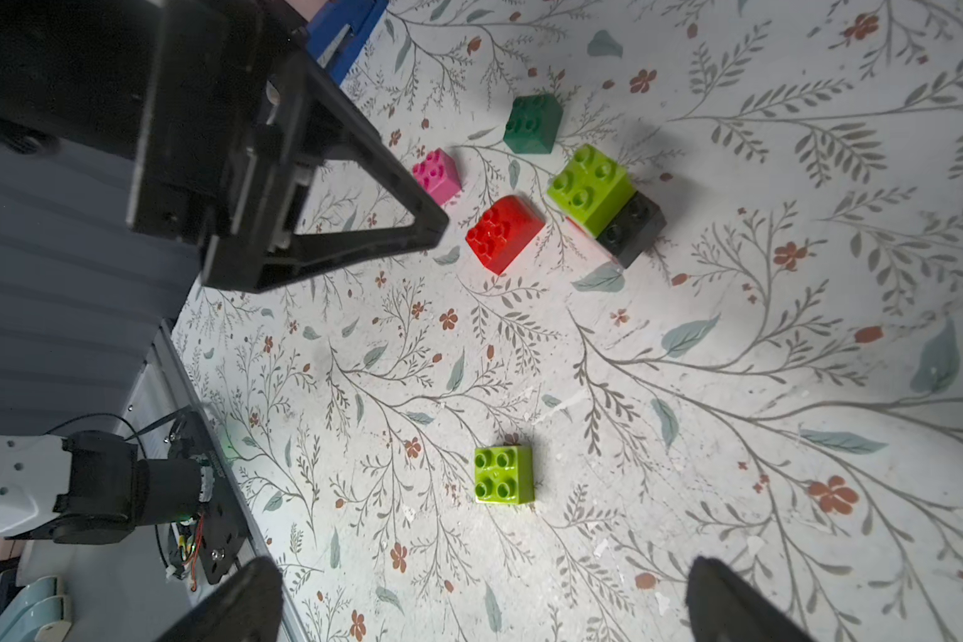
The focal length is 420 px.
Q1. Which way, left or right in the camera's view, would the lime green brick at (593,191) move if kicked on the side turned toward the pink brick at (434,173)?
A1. right

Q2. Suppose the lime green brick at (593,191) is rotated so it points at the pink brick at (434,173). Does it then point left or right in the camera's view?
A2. left

